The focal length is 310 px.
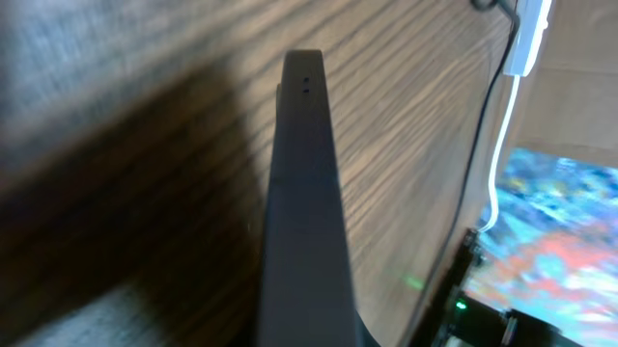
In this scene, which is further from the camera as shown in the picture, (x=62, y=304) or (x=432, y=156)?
(x=432, y=156)

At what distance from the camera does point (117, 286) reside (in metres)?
0.079

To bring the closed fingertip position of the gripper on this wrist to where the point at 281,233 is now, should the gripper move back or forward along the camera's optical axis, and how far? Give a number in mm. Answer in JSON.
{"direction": "back", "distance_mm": 47}

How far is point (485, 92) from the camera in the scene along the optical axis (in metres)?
0.342

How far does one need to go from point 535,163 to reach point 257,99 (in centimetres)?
96.2

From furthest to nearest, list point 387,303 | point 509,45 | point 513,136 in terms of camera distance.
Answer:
point 513,136
point 509,45
point 387,303

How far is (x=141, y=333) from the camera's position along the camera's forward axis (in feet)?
0.277

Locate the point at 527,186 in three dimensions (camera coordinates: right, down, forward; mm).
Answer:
(617, 35, 882)

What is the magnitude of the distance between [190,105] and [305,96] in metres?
0.032

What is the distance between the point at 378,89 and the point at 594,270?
1140 millimetres

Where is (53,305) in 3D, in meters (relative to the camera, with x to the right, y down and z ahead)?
(-0.057, 0.029, 0.069)

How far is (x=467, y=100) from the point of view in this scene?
0.294 metres

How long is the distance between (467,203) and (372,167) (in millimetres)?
353

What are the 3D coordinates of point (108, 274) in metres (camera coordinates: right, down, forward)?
(-0.050, 0.025, 0.077)

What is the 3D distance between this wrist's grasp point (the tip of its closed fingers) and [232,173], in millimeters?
41

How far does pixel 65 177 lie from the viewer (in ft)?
0.211

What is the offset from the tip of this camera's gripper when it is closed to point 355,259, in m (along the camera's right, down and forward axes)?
(0.029, 0.019, 0.099)

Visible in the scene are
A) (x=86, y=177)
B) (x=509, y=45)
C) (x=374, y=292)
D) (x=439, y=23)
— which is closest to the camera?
(x=86, y=177)

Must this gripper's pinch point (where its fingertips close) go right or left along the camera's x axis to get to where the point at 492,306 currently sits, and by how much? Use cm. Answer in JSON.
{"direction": "right", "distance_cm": 4.3}

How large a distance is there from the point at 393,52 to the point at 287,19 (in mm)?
76

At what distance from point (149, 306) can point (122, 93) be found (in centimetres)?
5.8

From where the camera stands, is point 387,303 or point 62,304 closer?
point 62,304

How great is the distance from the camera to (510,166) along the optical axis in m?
0.877

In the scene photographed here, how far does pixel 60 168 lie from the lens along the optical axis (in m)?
0.063

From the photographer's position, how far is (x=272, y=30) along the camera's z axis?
9.5cm

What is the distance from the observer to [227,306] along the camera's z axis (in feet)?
0.374
